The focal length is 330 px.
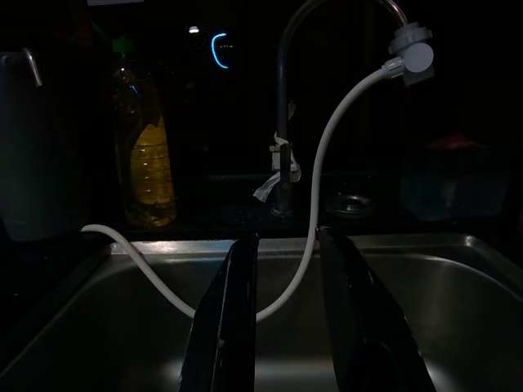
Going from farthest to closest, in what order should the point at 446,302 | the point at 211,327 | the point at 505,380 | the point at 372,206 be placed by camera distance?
1. the point at 372,206
2. the point at 446,302
3. the point at 505,380
4. the point at 211,327

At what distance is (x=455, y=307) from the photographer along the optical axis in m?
0.423

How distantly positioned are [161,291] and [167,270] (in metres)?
0.031

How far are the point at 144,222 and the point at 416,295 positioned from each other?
411mm

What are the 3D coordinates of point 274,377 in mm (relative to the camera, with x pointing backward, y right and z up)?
(-467, 19, -276)

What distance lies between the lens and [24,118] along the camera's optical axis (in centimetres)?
40.9

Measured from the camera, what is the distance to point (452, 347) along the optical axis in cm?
42.9

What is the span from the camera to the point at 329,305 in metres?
0.087

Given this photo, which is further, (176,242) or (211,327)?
(176,242)

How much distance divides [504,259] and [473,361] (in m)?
0.132

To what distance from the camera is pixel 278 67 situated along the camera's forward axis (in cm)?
44.6

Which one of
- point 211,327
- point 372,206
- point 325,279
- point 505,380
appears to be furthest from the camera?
point 372,206

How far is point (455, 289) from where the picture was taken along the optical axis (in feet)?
1.393

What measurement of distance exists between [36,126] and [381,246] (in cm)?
48.4

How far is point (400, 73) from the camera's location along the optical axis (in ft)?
1.150

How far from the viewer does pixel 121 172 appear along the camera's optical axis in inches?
19.57

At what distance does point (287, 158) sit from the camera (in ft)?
1.460

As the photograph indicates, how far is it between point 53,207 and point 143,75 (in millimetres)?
218

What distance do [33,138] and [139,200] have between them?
158 millimetres

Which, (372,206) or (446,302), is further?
(372,206)

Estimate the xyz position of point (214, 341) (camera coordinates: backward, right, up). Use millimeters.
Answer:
(-63, -9, -30)

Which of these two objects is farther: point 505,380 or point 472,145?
point 472,145

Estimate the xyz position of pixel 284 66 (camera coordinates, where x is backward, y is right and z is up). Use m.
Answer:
(-0.443, 0.032, 0.157)
